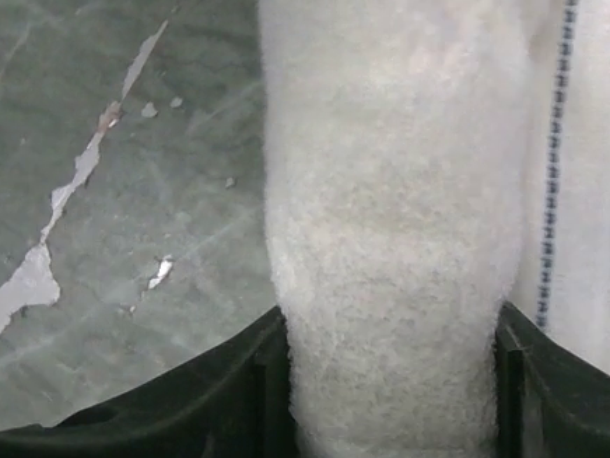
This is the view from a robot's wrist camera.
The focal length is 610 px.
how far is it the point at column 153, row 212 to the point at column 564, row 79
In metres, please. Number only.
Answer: 0.121
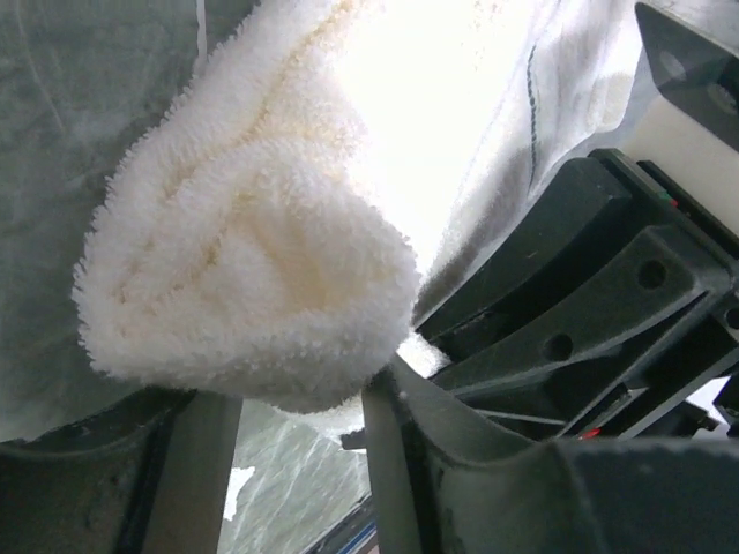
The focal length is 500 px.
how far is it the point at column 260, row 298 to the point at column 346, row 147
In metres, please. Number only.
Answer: 0.035
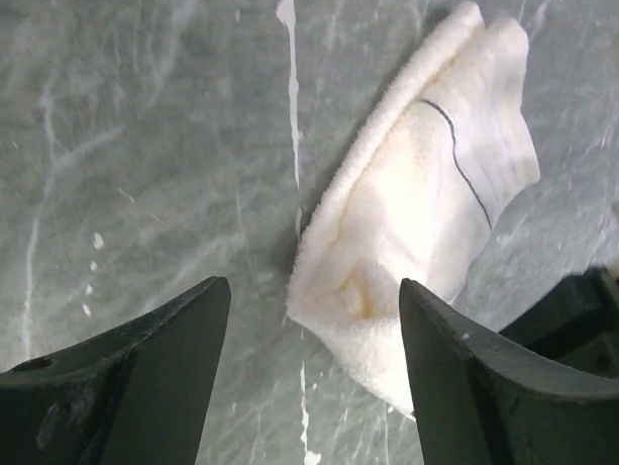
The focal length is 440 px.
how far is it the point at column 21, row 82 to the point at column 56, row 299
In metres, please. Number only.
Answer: 0.084
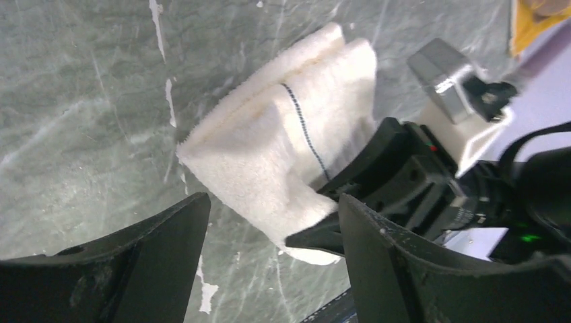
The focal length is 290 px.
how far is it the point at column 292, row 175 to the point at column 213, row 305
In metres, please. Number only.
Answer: 0.157
